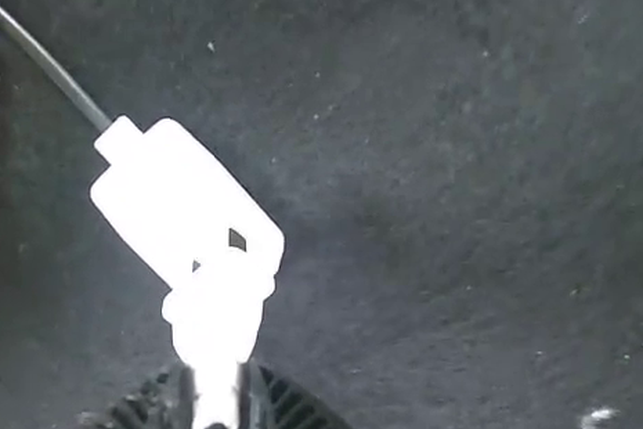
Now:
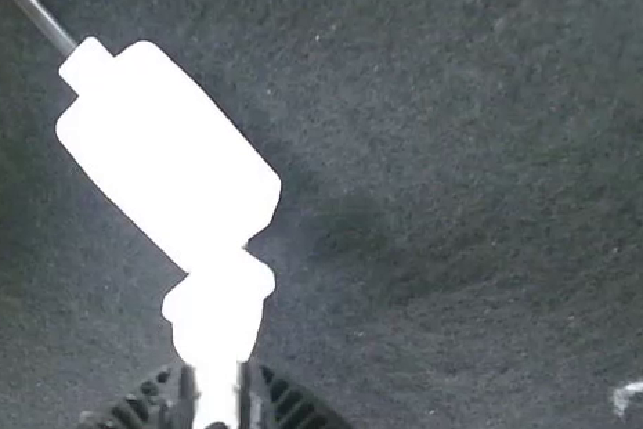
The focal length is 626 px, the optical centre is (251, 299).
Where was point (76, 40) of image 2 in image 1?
[110, 118]
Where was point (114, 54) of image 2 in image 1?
[142, 130]
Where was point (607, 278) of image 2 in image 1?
[569, 317]
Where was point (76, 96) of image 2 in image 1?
[108, 165]
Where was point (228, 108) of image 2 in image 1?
[239, 174]
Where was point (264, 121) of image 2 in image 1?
[270, 184]
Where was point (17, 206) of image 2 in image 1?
[46, 260]
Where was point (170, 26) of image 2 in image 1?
[190, 107]
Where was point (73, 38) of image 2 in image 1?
[108, 116]
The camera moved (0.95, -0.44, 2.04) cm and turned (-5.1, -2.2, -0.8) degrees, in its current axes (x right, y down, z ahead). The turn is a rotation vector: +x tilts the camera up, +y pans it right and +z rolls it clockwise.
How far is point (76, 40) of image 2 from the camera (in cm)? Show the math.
In image 1: (110, 118)
Lens distortion: small
With the camera's turn undone = (110, 118) rotated by (5.1, 2.2, 0.8) degrees = (134, 56)
Shift in x = 134 − 76 = 58 px
Pixels from centre = 134 − 251 = -117 px
Depth = (focal length × move right − pixels from centre × move ahead) / shift = (626 × 0.95 − (-117) × 2.04) / 58 = (594.7 − (-238.68)) / 58 = 833.38 / 58 = 14.4 cm
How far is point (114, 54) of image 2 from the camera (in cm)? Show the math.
In image 1: (142, 130)
Lens distortion: small
With the camera's turn undone = (142, 130) rotated by (5.1, 2.2, 0.8) degrees = (167, 68)
Shift in x = 167 − 114 = 53 px
Pixels from centre = 167 − 251 = -84 px
Depth = (focal length × move right − pixels from centre × move ahead) / shift = (626 × 0.95 − (-84) × 2.04) / 53 = (594.7 − (-171.36)) / 53 = 766.06 / 53 = 14.5 cm
